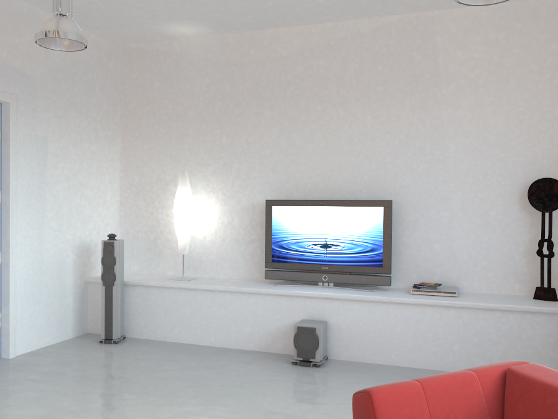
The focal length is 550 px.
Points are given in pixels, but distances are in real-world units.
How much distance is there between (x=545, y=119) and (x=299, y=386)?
11.2 feet

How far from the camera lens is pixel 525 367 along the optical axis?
2630mm

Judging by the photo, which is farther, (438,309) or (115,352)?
(115,352)

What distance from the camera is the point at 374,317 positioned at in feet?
17.3

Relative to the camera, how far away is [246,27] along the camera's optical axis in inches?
244

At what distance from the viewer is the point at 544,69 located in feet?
17.6

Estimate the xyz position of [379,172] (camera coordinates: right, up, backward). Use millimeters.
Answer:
(1059, 388, -5866)

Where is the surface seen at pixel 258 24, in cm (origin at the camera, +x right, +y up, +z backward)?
(-23, 204, -611)

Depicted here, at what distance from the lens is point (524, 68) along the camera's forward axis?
17.7 ft

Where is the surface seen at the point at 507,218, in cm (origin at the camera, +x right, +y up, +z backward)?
(224, -9, -545)

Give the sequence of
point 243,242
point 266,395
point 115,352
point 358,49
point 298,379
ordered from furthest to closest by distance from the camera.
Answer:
point 243,242 > point 358,49 > point 115,352 > point 298,379 > point 266,395

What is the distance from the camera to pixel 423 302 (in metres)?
5.08

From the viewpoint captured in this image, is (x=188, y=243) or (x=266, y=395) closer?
(x=266, y=395)

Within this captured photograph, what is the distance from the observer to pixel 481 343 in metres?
4.97

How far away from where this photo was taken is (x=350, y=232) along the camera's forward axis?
5.72 m

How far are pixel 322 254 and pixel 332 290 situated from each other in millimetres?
425

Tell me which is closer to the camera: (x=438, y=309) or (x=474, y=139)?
(x=438, y=309)

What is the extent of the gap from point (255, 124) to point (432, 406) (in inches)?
173

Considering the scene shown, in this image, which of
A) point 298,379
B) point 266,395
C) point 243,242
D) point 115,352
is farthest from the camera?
point 243,242

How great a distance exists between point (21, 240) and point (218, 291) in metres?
2.04

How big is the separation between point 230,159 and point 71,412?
3.38 meters

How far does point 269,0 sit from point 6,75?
2624 mm

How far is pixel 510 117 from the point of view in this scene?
5.45m
